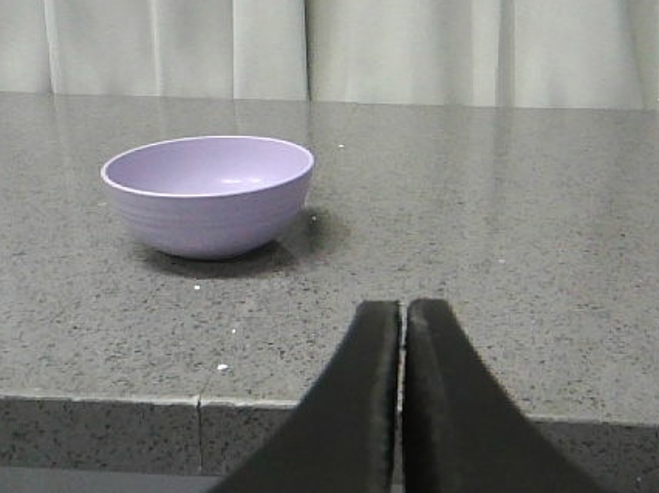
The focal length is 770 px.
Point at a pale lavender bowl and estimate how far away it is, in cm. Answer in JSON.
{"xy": [164, 201], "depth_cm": 44.3}
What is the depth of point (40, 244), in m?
0.519
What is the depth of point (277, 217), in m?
0.478
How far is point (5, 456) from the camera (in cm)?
36.7
